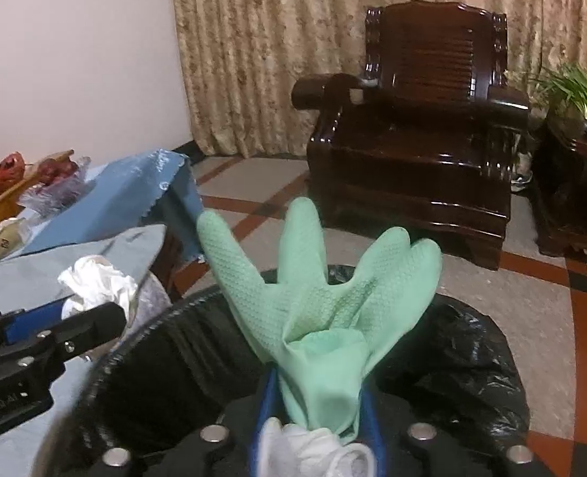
Between point <389, 70> and point <406, 319>, the more distant from the lens is point <389, 70>.
In terms of distance to the camera, between point <494, 228> and point <191, 300> the larger belongs to point <494, 228>.
In the depth comparison of point <250, 129> and point <161, 219>, the closer one is point <161, 219>.
The distance from the camera to point <511, 235> comes out to 1190 mm.
